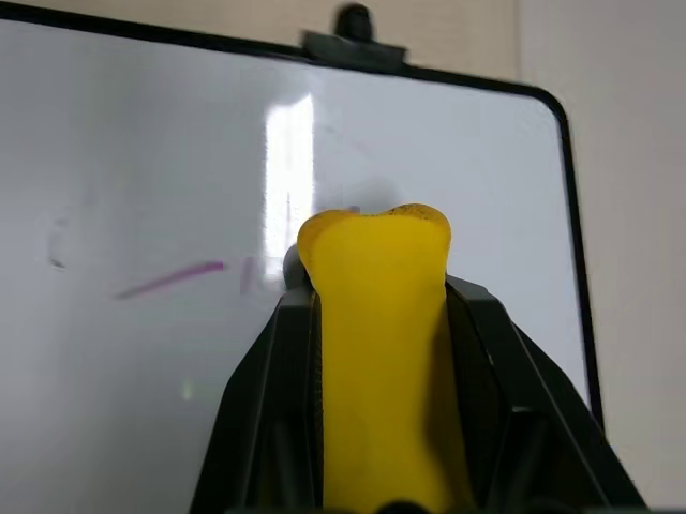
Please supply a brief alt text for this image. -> Gripper holding a yellow eraser-like object at a marked whiteboard.
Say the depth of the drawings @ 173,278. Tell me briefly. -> Close to 3.8in.
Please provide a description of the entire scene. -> A black gripper holds a yellow, soft-looking object with a notched top edge in front of a glossy whiteboard with a black frame. The board bears a purple stroke and some faint smudges, and a bright reflection is visible on its surface. A pale beige surface appears beyond the frame.
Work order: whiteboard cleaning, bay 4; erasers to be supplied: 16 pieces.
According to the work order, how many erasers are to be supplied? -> 16 pieces
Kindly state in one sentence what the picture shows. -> The picture shows a black gripper holding a yellow, eraser-like object over a whiteboard marked with a purple stroke.
